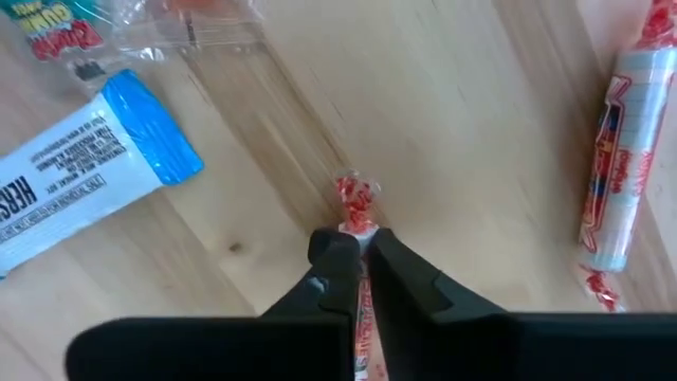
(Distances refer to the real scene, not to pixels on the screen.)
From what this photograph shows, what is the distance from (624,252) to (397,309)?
0.076 meters

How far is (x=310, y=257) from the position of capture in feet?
0.369

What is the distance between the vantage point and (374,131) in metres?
0.101

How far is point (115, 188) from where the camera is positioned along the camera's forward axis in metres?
0.100

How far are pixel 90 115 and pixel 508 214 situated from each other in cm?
12.6

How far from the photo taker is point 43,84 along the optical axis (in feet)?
0.325

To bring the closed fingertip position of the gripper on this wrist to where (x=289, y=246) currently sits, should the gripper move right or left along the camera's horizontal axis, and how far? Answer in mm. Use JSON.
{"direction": "left", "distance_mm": 26}

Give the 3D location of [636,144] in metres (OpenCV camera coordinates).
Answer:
(0.080, -0.012, 0.091)

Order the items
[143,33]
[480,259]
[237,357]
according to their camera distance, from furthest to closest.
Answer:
1. [480,259]
2. [143,33]
3. [237,357]

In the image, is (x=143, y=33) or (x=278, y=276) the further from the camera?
(x=278, y=276)

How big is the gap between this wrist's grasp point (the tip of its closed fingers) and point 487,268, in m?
0.040

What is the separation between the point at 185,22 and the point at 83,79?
3.5 cm

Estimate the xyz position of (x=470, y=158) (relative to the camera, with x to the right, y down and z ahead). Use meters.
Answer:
(0.040, -0.009, 0.103)

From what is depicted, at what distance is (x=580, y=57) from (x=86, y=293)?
176mm

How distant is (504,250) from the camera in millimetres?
112

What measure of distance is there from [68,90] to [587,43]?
0.147 m

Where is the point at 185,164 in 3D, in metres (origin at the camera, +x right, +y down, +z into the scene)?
(-0.045, -0.007, 0.102)

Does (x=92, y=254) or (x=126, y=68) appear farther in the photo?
(x=92, y=254)

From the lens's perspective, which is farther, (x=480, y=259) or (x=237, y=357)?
(x=480, y=259)

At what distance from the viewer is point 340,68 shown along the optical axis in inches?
3.79

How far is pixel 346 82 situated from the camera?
97 millimetres

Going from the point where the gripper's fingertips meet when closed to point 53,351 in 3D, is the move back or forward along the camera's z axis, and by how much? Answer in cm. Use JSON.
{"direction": "forward", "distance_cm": 2.2}

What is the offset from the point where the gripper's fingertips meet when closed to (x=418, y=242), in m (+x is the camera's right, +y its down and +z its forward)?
(0.016, -0.001, 0.003)

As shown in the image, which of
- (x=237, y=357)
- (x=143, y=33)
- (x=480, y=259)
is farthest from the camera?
(x=480, y=259)

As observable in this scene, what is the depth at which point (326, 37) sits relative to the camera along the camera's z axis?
0.308 ft

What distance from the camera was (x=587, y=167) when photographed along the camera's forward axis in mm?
102
